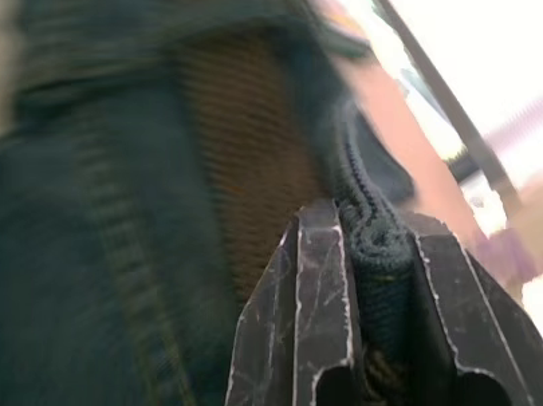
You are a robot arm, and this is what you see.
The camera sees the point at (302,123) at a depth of 13 cm.
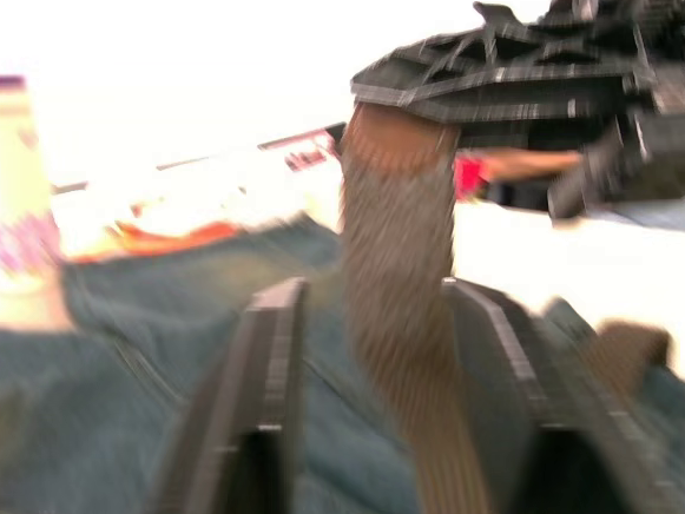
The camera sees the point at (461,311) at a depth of 9 cm.
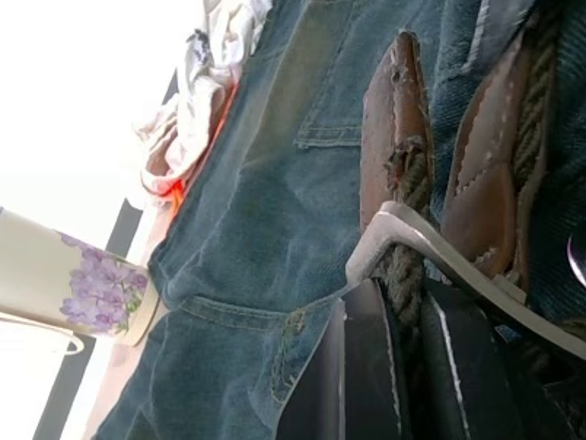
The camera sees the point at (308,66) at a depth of 33 cm.
